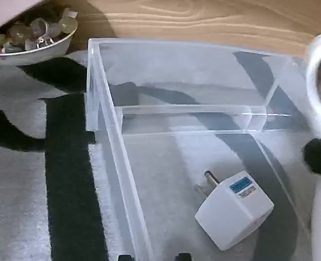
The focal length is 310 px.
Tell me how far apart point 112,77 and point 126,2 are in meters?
0.176

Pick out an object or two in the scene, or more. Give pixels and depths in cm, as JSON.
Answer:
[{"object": "white plug adapter", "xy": [232, 210], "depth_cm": 15.8}]

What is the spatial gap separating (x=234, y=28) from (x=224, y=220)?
1.047ft

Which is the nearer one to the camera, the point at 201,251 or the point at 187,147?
the point at 201,251

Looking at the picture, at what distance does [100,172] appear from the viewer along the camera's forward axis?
0.202 m

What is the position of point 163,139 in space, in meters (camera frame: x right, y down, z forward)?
(0.002, 0.007, 0.239)

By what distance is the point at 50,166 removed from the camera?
19.6 cm

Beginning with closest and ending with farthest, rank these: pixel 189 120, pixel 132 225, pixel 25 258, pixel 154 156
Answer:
pixel 132 225, pixel 25 258, pixel 154 156, pixel 189 120

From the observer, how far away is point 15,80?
237 millimetres

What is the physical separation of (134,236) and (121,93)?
0.443 feet

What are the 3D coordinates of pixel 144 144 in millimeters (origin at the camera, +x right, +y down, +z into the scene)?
(-12, 11, 231)

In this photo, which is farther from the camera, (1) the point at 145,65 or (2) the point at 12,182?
(1) the point at 145,65

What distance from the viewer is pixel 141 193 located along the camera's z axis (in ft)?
0.644

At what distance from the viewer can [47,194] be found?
18.0 cm

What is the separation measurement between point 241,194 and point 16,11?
23.3 centimetres

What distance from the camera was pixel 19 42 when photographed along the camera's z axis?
238 mm

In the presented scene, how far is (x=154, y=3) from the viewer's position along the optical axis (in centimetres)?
35.1

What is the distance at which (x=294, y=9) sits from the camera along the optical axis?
0.402 m
